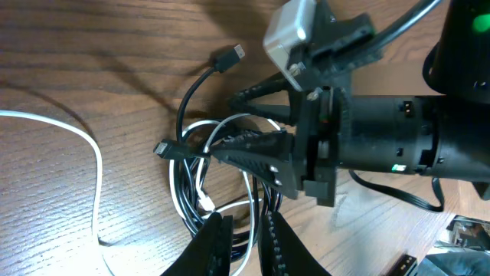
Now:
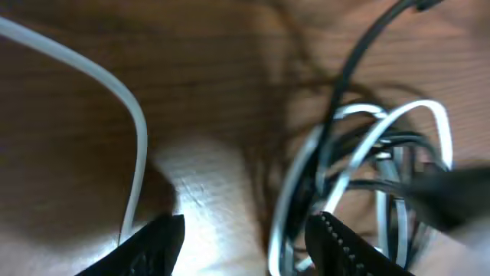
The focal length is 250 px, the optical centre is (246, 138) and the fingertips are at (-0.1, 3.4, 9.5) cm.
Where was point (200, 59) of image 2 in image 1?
[126, 123]
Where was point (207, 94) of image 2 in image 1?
[133, 138]
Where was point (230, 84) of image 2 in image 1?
[142, 131]
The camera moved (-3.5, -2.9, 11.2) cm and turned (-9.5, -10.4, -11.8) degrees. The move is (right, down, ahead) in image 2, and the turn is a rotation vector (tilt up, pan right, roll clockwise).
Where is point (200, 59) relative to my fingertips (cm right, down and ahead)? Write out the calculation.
Match in image 1: (126, 123)
Lens distortion: small, but the shift is too small to rely on once the turn is undone
Depth by eye ≈ 8.9 cm
Right of the camera = (x - centre x) * depth / focal length = (200 - 246) * 8.9 / 250 = -1.6 cm
Down from the camera = (y - centre y) * depth / focal length = (59 - 138) * 8.9 / 250 = -2.8 cm
Offset = (right, down, depth) - fingertips = (-1.6, -2.8, 8.9) - (-0.1, 3.4, 9.5) = (-1.5, -6.2, -0.6) cm
Between the fingers? no
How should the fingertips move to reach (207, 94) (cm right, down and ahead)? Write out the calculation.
Match in image 1: (133, 138)
Lens distortion: small, but the shift is too small to rely on once the turn is undone
Depth by eye ≈ 9.4 cm
Right of the camera = (x - centre x) * depth / focal length = (207 - 246) * 9.4 / 250 = -1.5 cm
Down from the camera = (y - centre y) * depth / focal length = (94 - 138) * 9.4 / 250 = -1.7 cm
Offset = (right, down, depth) - fingertips = (-1.5, -1.7, 9.4) - (-0.1, 3.4, 9.5) = (-1.4, -5.1, -0.1) cm
Between the fingers? no
